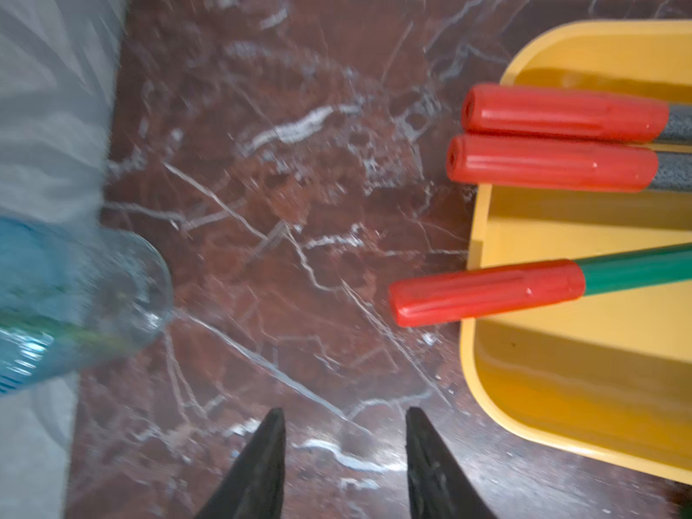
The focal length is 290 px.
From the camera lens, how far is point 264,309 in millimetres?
289

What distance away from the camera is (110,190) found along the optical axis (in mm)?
324

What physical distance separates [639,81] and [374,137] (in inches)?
7.52

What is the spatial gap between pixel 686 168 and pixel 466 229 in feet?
0.423

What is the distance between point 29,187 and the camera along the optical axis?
0.302 metres

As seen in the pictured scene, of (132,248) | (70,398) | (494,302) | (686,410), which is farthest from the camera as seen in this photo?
(70,398)

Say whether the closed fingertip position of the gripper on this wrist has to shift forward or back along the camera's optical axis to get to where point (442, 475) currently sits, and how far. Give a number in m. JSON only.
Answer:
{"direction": "back", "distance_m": 0.029}

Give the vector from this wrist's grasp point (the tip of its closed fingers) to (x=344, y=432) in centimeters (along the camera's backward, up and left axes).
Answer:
(-17.7, -10.1, 0.2)

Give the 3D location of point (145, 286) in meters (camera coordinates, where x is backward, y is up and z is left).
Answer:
(-0.293, -0.025, 0.202)

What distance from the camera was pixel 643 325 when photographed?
23.0cm

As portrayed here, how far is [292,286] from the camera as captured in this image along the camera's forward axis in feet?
0.934

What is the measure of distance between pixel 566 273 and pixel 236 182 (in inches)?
11.18

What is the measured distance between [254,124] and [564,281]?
290mm

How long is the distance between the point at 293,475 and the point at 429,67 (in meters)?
0.382

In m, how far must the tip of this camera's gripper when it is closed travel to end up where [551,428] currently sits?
0.163

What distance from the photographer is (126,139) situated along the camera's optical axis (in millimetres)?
322

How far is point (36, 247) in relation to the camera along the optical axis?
0.208 meters

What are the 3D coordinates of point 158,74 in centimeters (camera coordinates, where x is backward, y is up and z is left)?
(-31.8, 19.0, 20.6)

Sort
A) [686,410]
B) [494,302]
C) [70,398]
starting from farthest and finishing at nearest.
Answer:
[70,398]
[686,410]
[494,302]

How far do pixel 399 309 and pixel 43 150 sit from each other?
0.405 meters

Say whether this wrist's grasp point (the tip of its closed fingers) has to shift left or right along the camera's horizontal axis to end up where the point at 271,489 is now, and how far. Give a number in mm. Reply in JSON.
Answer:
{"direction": "left", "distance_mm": 21}

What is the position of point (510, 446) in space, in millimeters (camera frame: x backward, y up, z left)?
(-248, -149, -139)

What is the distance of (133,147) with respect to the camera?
32.0cm

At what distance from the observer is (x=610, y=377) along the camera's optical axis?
0.762ft

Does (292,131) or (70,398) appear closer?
(292,131)

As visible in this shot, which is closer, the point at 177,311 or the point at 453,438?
the point at 453,438

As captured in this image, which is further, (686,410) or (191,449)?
(191,449)
